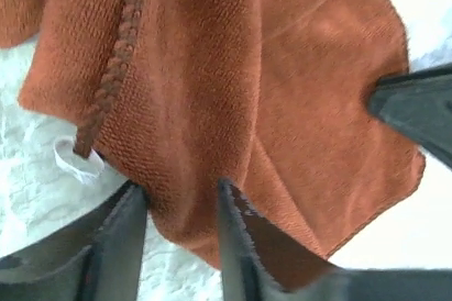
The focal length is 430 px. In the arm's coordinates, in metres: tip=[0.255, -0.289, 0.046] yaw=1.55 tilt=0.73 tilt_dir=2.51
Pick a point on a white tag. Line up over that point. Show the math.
White tag: pixel (86, 170)
Going straight down, the gripper lands at: (174, 179)
Error right in the image ≈ -0.026 m
Error up in the image ≈ -0.003 m
Image right, in the arm's axes = (cos(yaw), sin(yaw)) = (cos(1.55), sin(1.55)) = (0.021, 1.000)
Image up, in the arm's axes = (-sin(yaw), cos(yaw)) = (-1.000, 0.021)
Move = error right × image right + error up × image up = -0.026 × (0.021, 1.000) + (-0.003) × (-1.000, 0.021) = (0.002, -0.026) m
Goal = tip + move = (0.255, -0.289) + (0.002, -0.026) = (0.257, -0.315) m
Distance to move = √(0.002² + (-0.026)²) = 0.026 m
Lined up before the move (within 0.02 m)? 0.026 ≥ 0.02, so no
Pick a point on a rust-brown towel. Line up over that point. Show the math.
Rust-brown towel: pixel (211, 13)
Going straight down, the gripper lands at: (174, 179)
Error right in the image ≈ 0.015 m
Error up in the image ≈ 0.057 m
Image right, in the arm's axes = (cos(yaw), sin(yaw)) = (cos(1.55), sin(1.55)) = (0.021, 1.000)
Image up, in the arm's axes = (-sin(yaw), cos(yaw)) = (-1.000, 0.021)
Move = error right × image right + error up × image up = 0.015 × (0.021, 1.000) + 0.057 × (-1.000, 0.021) = (-0.057, 0.016) m
Goal = tip + move = (0.255, -0.289) + (-0.057, 0.016) = (0.198, -0.273) m
Distance to move = √((-0.057)² + 0.016²) = 0.059 m
Lined up before the move (within 0.02 m)? 0.059 ≥ 0.02, so no
